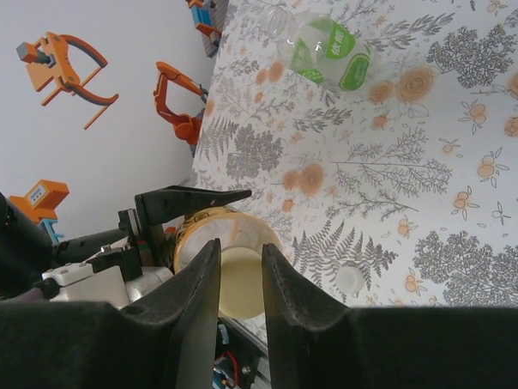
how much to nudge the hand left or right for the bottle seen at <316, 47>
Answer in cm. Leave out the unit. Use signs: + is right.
7.7
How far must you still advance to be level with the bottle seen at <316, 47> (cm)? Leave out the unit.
28.1
